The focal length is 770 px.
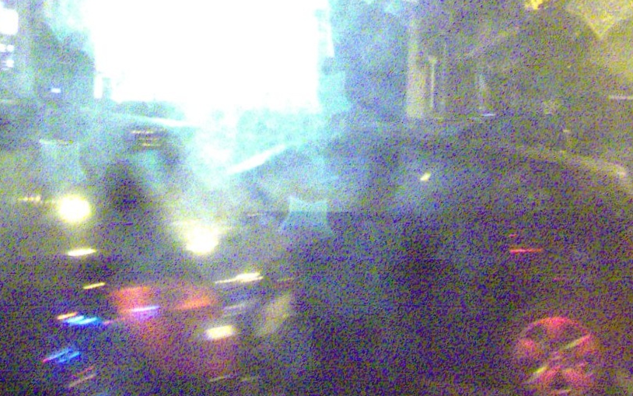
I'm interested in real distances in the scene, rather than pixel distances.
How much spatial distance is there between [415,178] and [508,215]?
0.56m

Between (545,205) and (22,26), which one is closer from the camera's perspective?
(545,205)

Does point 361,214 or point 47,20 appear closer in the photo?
point 361,214

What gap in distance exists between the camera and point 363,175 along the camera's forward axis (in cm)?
473

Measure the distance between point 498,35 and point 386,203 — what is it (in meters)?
18.8

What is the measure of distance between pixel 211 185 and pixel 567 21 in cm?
1666

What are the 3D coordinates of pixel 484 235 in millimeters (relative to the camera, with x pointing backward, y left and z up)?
(-4533, -922, -194)

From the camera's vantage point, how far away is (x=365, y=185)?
4.65 m

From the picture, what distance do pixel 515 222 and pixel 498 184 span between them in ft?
0.79

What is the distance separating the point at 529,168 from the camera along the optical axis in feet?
15.6

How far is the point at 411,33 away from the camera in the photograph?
1913 centimetres

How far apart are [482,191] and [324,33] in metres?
12.7

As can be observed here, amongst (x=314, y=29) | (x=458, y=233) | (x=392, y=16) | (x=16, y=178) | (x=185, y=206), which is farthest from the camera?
(x=392, y=16)

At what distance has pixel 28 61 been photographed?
11.7 metres

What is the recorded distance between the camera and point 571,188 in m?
4.64

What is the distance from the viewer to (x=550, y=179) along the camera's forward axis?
15.3ft

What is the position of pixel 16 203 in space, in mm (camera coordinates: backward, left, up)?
(-2394, 966, -21)

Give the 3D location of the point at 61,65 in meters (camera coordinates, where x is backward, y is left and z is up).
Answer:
(-11.98, 4.13, 2.05)

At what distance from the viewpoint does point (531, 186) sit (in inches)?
185

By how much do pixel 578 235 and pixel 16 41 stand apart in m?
10.1

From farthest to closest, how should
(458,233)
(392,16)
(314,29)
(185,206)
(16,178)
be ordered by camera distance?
(392,16), (314,29), (458,233), (185,206), (16,178)

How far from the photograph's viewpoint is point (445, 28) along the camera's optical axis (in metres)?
19.2

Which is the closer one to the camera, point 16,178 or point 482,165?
point 16,178
